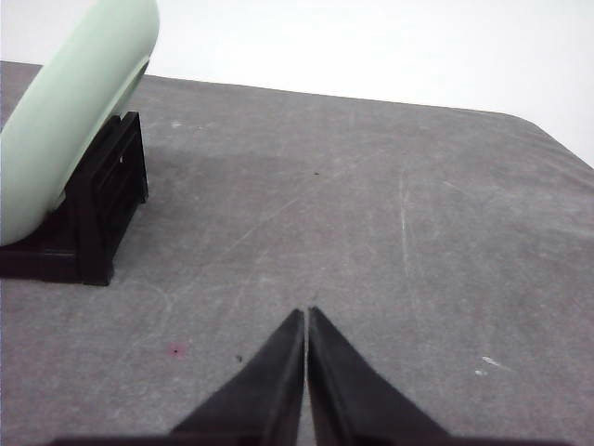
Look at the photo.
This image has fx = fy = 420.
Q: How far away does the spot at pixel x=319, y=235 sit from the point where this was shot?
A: 35.9 cm.
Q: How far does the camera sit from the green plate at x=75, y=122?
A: 20.6 cm.
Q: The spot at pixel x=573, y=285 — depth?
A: 34.2 cm.
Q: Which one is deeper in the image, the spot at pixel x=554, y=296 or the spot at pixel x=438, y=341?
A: The spot at pixel x=554, y=296.
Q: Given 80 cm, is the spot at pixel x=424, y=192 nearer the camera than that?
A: Yes.
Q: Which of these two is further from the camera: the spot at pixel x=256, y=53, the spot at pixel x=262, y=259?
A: The spot at pixel x=256, y=53.
